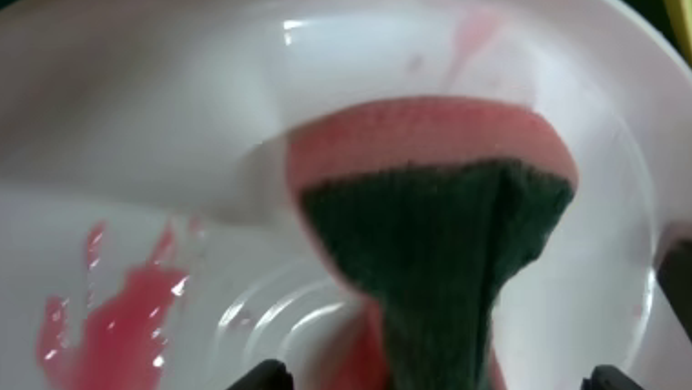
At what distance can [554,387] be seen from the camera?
15.8 centimetres

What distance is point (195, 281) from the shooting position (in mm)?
125

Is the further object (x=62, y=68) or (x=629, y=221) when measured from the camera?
(x=629, y=221)

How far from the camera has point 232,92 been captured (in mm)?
110

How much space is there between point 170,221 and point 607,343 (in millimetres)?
117

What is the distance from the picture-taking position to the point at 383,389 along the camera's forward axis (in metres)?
0.112

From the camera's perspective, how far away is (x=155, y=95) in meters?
0.108

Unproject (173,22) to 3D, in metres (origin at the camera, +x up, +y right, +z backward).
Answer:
(0.028, -0.028, -0.102)

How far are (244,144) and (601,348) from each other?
0.111 meters

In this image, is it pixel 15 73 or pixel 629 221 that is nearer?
pixel 15 73

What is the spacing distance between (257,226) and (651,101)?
8.5 cm

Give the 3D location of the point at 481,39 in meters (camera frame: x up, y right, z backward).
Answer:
(0.031, 0.027, -0.113)

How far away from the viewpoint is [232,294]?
0.418ft

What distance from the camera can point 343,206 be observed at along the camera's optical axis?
0.090m

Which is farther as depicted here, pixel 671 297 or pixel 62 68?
pixel 671 297

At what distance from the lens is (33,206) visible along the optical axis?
112 mm

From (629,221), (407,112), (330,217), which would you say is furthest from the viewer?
(629,221)

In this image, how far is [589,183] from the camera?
13.2 cm

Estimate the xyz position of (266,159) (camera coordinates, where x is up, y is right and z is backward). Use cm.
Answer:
(0.7, -1.5, -11.7)

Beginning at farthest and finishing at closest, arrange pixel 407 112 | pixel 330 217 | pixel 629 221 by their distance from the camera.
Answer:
pixel 629 221
pixel 407 112
pixel 330 217

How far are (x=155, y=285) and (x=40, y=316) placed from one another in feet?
0.068
